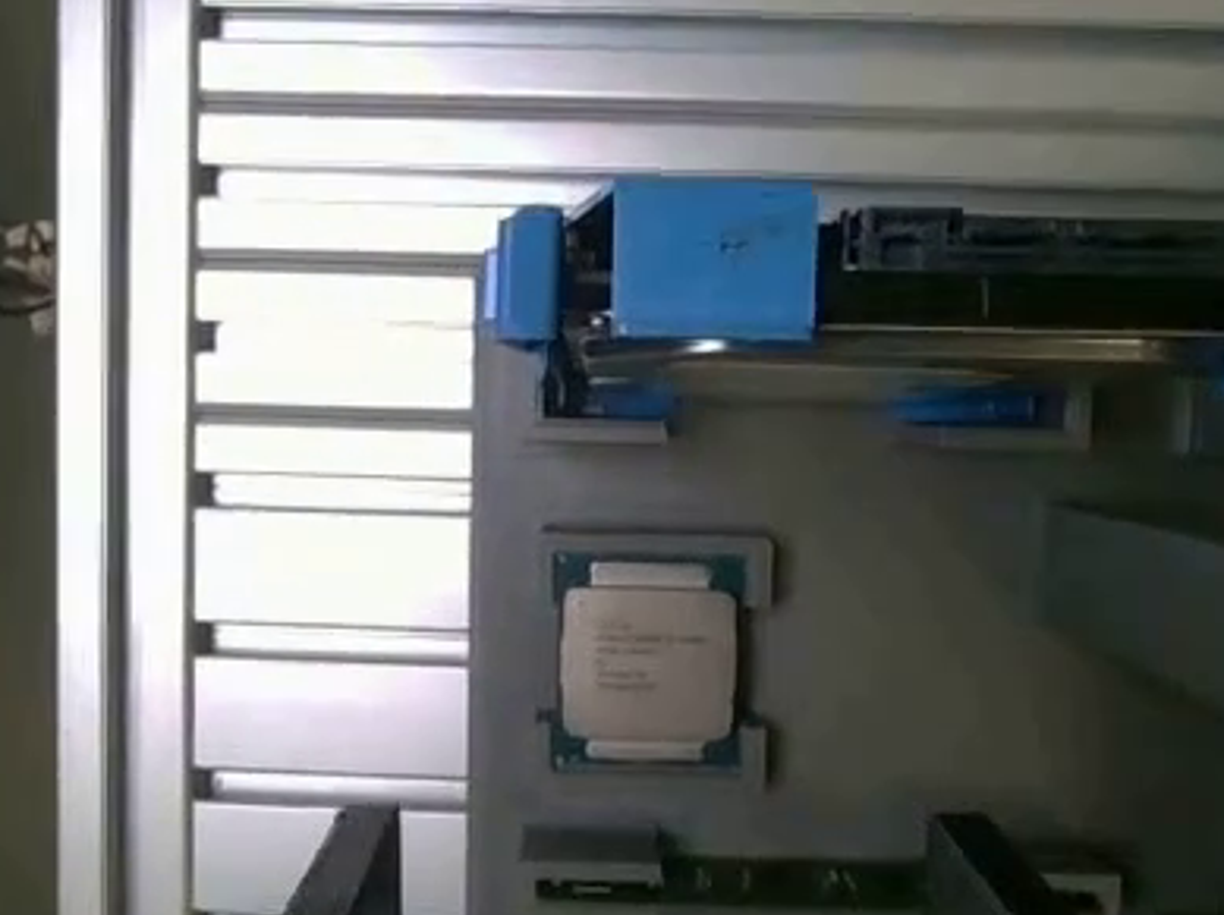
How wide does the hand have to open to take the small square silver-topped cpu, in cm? 4
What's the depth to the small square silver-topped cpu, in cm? 30
